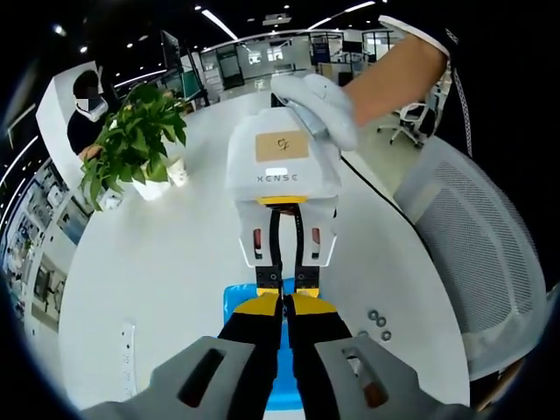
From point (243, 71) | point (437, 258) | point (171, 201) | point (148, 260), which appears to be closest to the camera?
point (437, 258)

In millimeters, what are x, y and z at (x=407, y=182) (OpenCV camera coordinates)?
(257, -59, 316)

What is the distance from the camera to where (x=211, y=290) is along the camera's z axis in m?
0.272

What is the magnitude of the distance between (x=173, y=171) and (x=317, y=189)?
500mm

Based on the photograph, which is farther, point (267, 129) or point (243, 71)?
point (243, 71)

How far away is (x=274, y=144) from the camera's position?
0.085 m

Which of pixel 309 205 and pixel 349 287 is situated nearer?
pixel 309 205

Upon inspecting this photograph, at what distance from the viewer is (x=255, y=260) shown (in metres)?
0.158

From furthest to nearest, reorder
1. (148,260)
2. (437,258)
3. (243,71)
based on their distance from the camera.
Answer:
(243,71) > (148,260) > (437,258)

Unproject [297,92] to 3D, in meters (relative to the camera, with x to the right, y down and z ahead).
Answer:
(0.007, -0.062, 0.083)

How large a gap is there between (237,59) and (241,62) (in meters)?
0.164

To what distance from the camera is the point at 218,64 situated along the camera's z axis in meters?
3.926

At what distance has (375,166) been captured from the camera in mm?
1554

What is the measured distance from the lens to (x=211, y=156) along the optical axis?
59.2 cm

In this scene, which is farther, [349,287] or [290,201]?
[349,287]

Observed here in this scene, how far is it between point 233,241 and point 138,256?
263mm

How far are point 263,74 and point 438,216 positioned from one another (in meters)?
5.712

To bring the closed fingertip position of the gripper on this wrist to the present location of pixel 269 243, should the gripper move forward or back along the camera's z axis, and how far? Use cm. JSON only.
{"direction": "forward", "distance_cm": 4.1}

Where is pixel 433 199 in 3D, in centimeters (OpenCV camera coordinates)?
(30.1, -2.2, 27.8)

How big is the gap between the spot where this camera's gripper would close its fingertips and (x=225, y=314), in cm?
12.9

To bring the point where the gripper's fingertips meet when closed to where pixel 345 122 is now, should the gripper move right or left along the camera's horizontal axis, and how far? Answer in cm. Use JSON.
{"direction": "right", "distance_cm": 2.8}

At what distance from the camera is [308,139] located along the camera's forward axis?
0.281ft

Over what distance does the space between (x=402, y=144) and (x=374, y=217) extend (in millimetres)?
2061

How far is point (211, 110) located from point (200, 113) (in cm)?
10.6

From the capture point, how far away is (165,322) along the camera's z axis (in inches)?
9.12

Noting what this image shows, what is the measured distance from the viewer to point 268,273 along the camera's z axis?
0.157 metres

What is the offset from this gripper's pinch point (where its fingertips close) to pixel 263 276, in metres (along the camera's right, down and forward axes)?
(-0.021, 0.001, 0.042)
